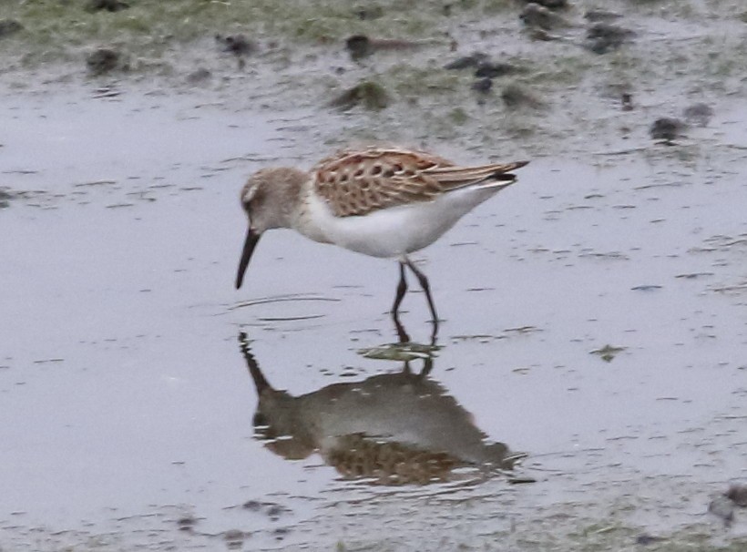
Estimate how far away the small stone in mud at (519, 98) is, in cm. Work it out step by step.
Endpoints: (502, 101), (543, 102)
True size ≈ 23.6 cm
Size in pixels = √((543 - 502)² + (102 - 101)²) = 41 px
Focal length ≈ 1750 px
Distance = focal length · true size / size in pixels = 1750 · 23.6 / 41 = 1007.3 cm
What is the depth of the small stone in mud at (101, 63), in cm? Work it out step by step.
Endpoints: (85, 62), (119, 62)
True size ≈ 21.0 cm
Size in pixels = 119 - 85 = 34 px
Distance = focal length · true size / size in pixels = 1750 · 21.0 / 34 = 1080.9 cm
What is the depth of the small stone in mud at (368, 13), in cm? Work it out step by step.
Endpoints: (354, 13), (383, 12)
True size ≈ 19.8 cm
Size in pixels = √((383 - 354)² + (13 - 12)²) = 29 px
Distance = focal length · true size / size in pixels = 1750 · 19.8 / 29 = 1194.8 cm
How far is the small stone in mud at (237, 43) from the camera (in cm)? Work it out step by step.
Endpoints: (218, 43), (255, 44)
True size ≈ 23.8 cm
Size in pixels = √((255 - 218)² + (44 - 43)²) = 37 px
Distance = focal length · true size / size in pixels = 1750 · 23.8 / 37 = 1125.7 cm
